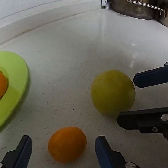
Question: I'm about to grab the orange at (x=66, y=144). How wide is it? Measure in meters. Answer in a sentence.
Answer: The physical width of the orange at (x=66, y=144) comes out to 0.035 meters.

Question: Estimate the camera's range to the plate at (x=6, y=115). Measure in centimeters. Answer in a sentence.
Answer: The distance from the camera to the plate at (x=6, y=115) is 14.9 centimeters.

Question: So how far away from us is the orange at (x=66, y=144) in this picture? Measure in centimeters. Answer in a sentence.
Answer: The orange at (x=66, y=144) is at a depth of 11.6 centimeters.

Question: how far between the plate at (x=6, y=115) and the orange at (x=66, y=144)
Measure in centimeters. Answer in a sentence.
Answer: From the plate at (x=6, y=115) to the orange at (x=66, y=144) it is 7.6 centimeters.

